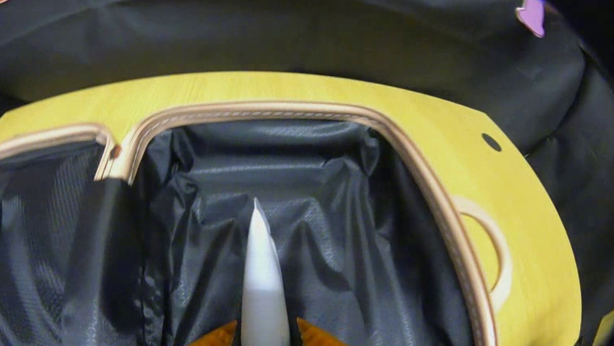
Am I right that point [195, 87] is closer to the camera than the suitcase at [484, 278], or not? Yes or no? no
